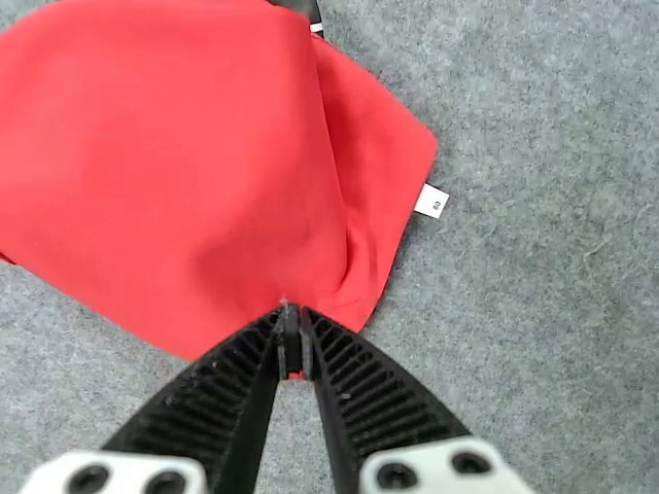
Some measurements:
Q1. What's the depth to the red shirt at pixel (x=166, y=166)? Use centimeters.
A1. 18.3 centimeters

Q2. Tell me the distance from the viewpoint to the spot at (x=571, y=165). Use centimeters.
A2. 27.1 centimeters

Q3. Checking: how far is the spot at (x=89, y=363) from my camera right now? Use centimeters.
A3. 28.2 centimeters

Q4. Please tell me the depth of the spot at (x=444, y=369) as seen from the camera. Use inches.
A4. 11.0 inches

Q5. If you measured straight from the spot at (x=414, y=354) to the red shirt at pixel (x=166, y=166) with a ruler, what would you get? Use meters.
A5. 0.179 meters

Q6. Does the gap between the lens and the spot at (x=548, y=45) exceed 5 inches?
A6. yes

